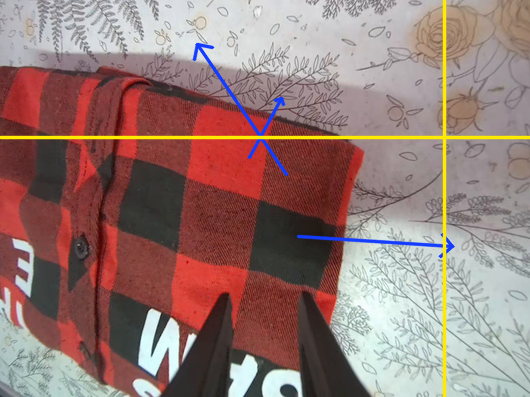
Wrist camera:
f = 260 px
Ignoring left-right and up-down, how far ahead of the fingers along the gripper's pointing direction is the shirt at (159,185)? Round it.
Approximately 6cm.
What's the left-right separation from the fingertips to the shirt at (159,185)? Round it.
6cm left, more or less.
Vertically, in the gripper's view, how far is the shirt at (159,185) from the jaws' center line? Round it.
Move 1cm up.
